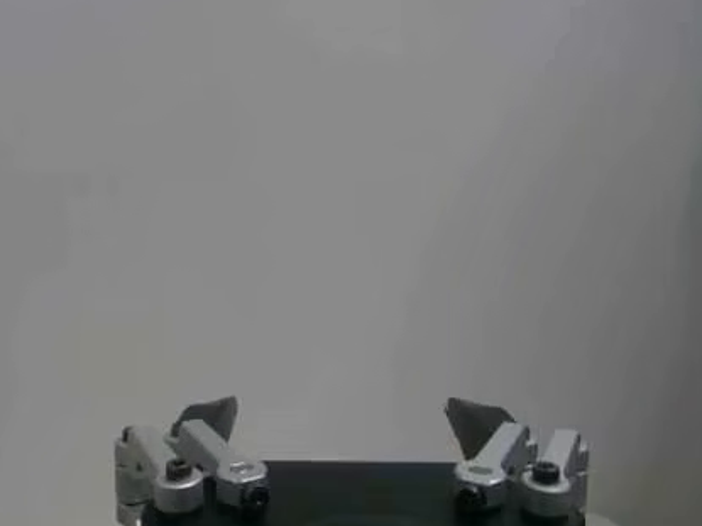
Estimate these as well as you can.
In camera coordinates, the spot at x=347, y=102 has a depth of 63.9 centimetres.
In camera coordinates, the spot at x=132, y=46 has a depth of 61.6 centimetres.
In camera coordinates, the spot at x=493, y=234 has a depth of 65.0 centimetres.
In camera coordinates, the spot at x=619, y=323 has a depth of 66.3 centimetres.
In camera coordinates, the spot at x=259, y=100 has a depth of 62.8 centimetres.
